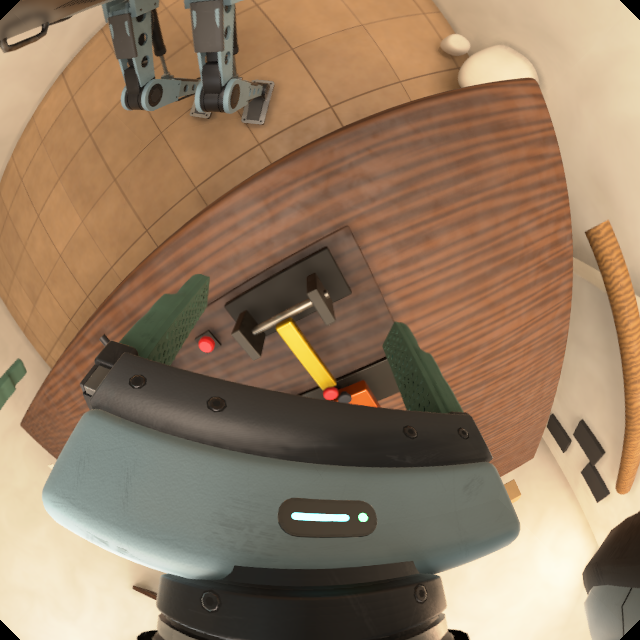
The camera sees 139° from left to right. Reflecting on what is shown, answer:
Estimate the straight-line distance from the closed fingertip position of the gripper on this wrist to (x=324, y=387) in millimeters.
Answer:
253

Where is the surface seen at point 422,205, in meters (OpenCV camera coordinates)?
(0.152, -0.170, 0.347)

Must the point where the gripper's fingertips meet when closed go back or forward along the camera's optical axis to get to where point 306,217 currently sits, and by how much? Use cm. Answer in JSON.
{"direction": "forward", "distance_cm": 20.1}

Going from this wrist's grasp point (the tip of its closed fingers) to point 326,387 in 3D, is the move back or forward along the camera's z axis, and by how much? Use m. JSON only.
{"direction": "forward", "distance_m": 0.230}

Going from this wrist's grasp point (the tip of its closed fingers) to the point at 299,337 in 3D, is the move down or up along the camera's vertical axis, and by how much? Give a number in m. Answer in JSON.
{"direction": "down", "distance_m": 0.026}

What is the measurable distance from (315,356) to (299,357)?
0.85 inches

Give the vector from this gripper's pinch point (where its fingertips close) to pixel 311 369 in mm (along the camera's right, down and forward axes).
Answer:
(-1, 73, 211)

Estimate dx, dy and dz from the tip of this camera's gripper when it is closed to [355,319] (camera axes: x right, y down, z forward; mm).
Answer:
(68, 3, 276)

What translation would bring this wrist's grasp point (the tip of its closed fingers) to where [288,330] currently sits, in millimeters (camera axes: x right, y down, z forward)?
(-29, 17, 176)

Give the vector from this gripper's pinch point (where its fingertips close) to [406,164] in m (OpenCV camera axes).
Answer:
(0.133, -0.216, 0.163)

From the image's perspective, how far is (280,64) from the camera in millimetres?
679

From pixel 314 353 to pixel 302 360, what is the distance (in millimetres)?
19

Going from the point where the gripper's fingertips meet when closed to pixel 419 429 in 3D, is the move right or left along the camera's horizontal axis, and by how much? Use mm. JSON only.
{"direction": "right", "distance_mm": 39}

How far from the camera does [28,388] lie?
1.117 metres

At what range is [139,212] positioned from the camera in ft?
3.091

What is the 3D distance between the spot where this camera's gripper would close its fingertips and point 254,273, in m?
0.265

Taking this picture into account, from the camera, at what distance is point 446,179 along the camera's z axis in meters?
0.325

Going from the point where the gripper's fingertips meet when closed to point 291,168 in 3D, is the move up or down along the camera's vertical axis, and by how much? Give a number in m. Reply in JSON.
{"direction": "up", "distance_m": 0.201}

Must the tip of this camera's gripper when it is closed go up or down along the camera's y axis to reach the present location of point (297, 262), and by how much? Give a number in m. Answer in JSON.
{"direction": "up", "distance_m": 0.076}

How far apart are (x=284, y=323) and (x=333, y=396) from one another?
134mm
